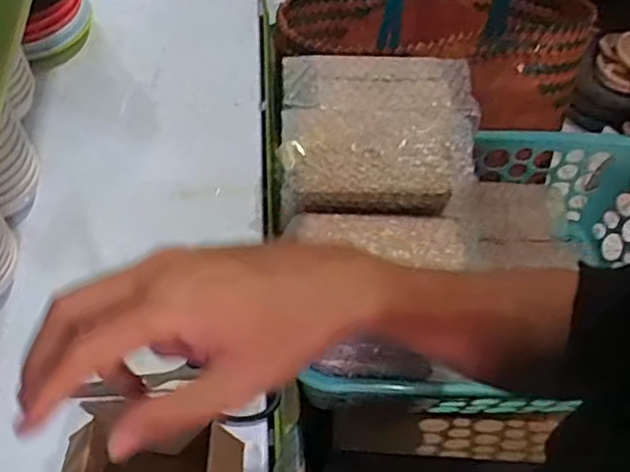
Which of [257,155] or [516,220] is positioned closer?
[257,155]

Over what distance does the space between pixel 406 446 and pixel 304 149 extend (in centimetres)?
35.9

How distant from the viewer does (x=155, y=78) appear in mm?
695

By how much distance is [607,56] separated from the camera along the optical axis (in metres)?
2.140

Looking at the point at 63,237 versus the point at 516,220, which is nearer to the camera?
the point at 63,237

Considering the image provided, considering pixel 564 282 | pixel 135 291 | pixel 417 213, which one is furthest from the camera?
pixel 417 213

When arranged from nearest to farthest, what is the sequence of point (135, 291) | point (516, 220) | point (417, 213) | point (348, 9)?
point (135, 291) → point (417, 213) → point (516, 220) → point (348, 9)

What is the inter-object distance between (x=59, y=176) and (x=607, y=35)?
2.005 m

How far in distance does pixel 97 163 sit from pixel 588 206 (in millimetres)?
605

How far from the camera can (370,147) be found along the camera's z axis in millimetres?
553

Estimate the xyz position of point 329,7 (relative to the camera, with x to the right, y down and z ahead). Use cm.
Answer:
(1.7, -30.0, 87.7)

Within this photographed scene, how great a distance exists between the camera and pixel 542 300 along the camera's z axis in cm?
40.5

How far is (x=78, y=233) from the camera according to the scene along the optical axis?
1.888 feet

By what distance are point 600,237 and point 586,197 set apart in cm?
5.8

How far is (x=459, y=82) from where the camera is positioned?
64.5 centimetres

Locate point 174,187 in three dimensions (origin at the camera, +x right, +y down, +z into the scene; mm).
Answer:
(-133, -46, 608)

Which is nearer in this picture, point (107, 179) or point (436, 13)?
point (107, 179)

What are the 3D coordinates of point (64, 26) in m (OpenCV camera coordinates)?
(-0.269, -0.225, 0.691)

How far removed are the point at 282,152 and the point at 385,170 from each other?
0.086m

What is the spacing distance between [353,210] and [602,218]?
1.449ft

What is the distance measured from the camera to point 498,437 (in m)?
0.716

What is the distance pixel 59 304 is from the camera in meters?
0.264

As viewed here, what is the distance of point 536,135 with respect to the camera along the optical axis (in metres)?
0.789
